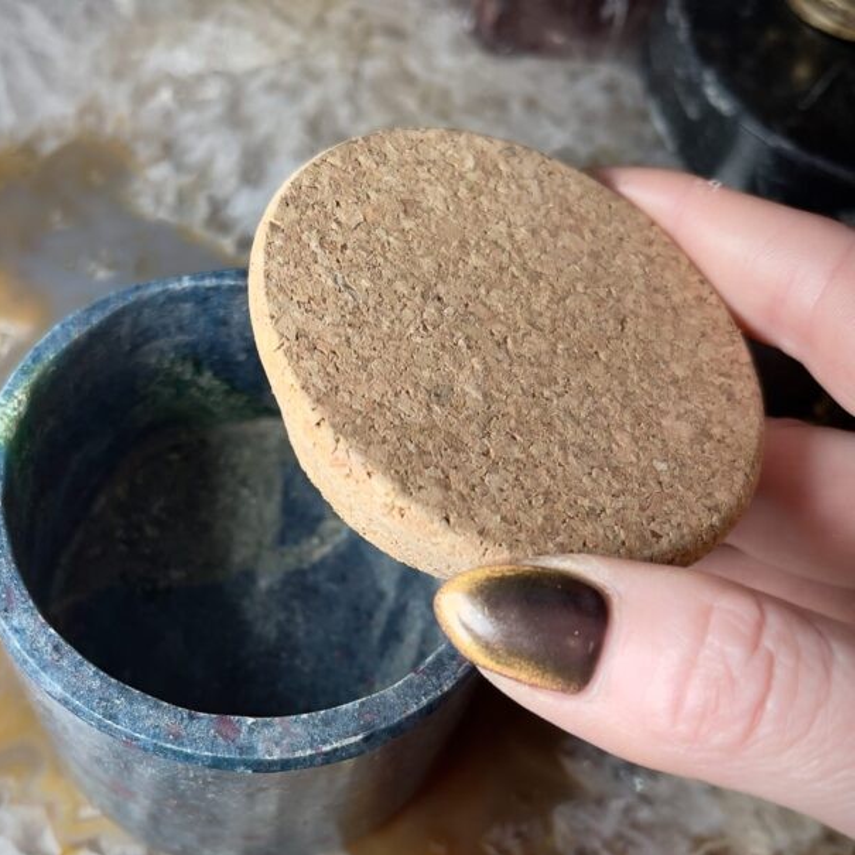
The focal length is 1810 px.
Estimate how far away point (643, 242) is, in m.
0.197
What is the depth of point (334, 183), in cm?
18.7
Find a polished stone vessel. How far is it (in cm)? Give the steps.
Pixel: (197, 590)
Edges: (57, 327), (337, 840)
Size in pixels = sqrt((337 - 57)^2 + (840 - 327)^2) = 584 px
Actual size ≈ 7.1 cm
Distance from the camera = focal length * actual size / size in pixels = 1810 * 7.1 / 584 = 22.0 cm
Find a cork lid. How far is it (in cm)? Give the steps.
Pixel: (499, 359)
Edges: (262, 223), (745, 503)
Size in pixels = sqrt((745 - 262)^2 + (503 - 223)^2) = 558 px
Actual size ≈ 5.6 cm
Distance from the camera = focal length * actual size / size in pixels = 1810 * 5.6 / 558 = 18.2 cm
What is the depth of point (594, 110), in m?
0.286
